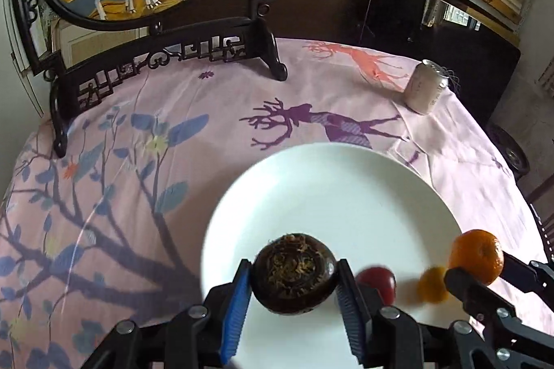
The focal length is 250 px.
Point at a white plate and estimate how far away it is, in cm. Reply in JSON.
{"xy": [333, 195], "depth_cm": 25.4}
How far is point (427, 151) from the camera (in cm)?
31.9
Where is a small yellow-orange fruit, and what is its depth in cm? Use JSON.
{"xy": [433, 285], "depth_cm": 18.8}
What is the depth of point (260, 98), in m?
0.335
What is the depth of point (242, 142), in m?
0.282
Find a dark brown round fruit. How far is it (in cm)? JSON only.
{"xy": [295, 279], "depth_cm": 10.9}
